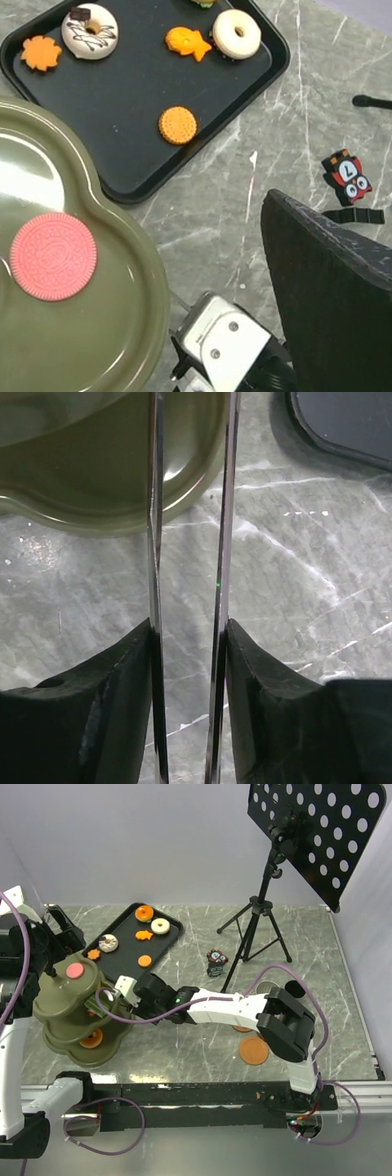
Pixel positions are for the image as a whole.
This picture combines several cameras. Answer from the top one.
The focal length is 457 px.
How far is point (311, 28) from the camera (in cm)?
69.3
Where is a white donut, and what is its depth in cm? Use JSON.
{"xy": [238, 34], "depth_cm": 62.0}
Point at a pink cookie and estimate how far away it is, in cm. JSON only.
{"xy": [53, 256], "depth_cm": 23.6}
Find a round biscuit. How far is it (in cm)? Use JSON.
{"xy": [178, 124], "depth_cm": 56.2}
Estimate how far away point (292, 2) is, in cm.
69.4
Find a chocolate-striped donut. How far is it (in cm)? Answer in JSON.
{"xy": [89, 31], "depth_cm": 54.0}
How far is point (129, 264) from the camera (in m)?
0.246
